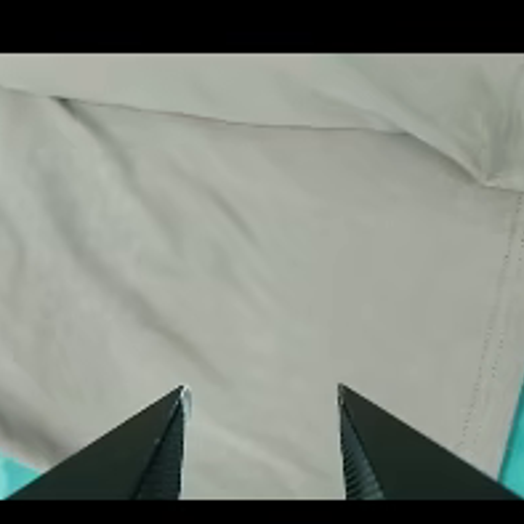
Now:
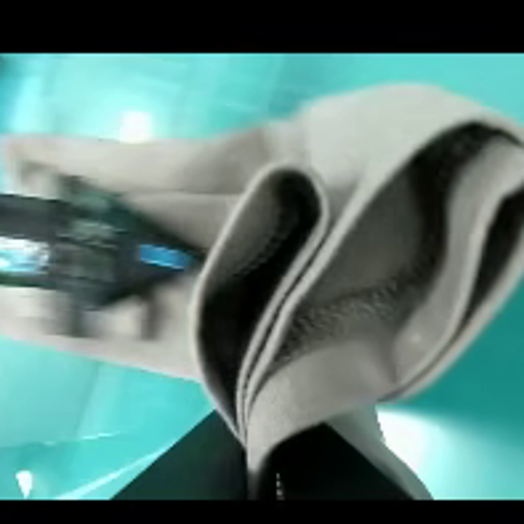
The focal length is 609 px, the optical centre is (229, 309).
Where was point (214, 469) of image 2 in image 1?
on the gripper
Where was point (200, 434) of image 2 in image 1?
on the gripper
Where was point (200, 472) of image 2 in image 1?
on the gripper
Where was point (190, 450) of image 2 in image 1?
on the gripper
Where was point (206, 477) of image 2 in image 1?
on the gripper
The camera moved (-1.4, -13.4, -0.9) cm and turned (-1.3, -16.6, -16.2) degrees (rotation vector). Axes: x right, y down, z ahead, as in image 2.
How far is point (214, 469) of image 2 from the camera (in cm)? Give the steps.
In image 1: it moves with the camera, so can't triangulate
Depth: about 11.6 cm
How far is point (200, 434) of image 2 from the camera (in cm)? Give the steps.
In image 1: it moves with the camera, so can't triangulate
Depth: about 13.3 cm
